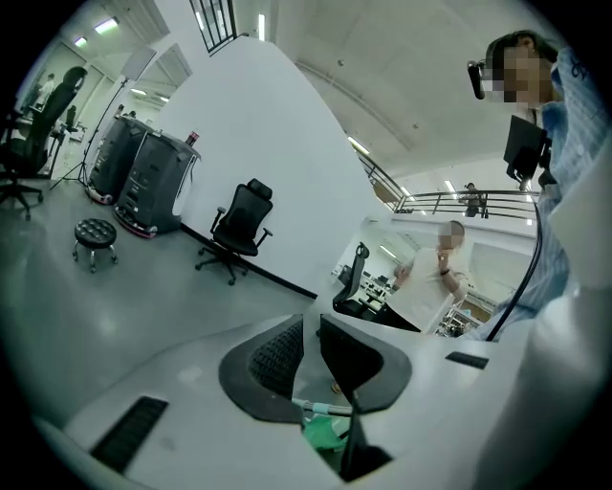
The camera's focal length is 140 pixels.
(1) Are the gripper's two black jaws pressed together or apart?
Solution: apart
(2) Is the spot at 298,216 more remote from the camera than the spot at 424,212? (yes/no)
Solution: no
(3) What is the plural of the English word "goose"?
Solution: geese
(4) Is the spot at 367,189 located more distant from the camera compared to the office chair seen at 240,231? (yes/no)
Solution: yes
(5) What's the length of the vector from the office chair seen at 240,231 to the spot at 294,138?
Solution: roughly 151 cm
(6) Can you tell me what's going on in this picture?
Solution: A fisheye view from a gripper shows a bright, white-walled workspace with black office chairs, two large dark machines, and people standing on the right, one of them wearing a head-mounted device.
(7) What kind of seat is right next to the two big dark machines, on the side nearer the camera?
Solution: a round black stool
